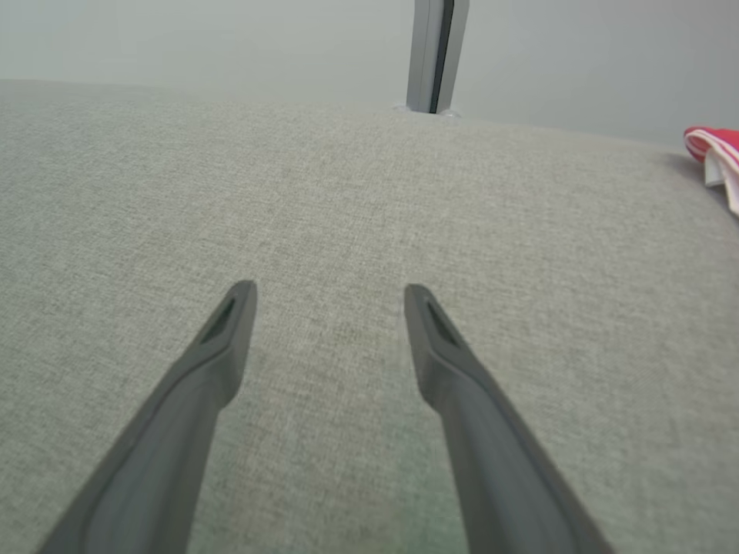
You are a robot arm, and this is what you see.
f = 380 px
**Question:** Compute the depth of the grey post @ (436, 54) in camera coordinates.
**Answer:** Maybe 50.7 cm.

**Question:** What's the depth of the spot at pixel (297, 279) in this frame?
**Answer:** 14.7 cm.

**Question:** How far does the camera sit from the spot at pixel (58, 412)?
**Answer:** Looks like 10.8 cm.

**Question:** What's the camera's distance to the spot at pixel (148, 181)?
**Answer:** Its depth is about 19.3 cm.

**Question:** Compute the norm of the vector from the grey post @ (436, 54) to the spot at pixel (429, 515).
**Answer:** Roughly 55.0 cm.

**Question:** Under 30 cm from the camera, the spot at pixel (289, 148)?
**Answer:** yes

